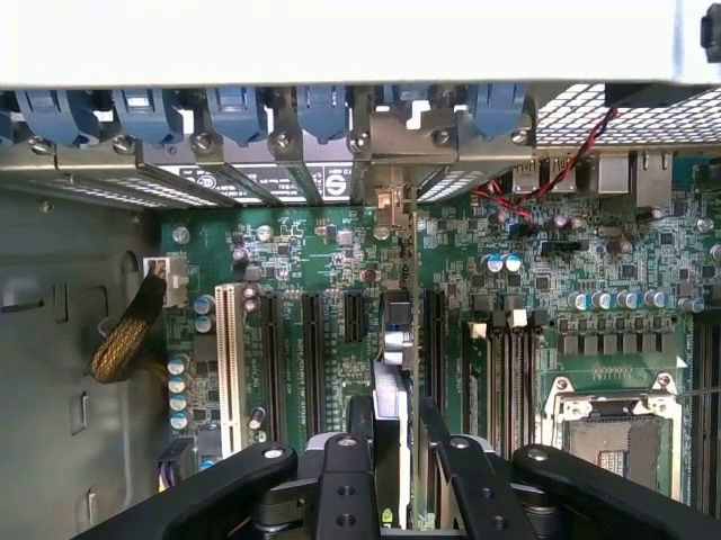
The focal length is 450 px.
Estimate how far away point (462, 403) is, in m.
0.230
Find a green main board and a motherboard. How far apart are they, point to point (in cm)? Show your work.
Green main board: pixel (669, 258), depth ≈ 23.0 cm
Motherboard: pixel (559, 314), depth ≈ 23.0 cm
Gap across the image ≈ 6.6 cm
Depth gap = 23.0 − 23.0 = 0.0 cm
Total distance = √(gap across the image² + depth gap²) = √(6.6² + 0.0²) = 6.6 cm
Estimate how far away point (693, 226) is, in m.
0.230
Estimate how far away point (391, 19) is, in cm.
7.1
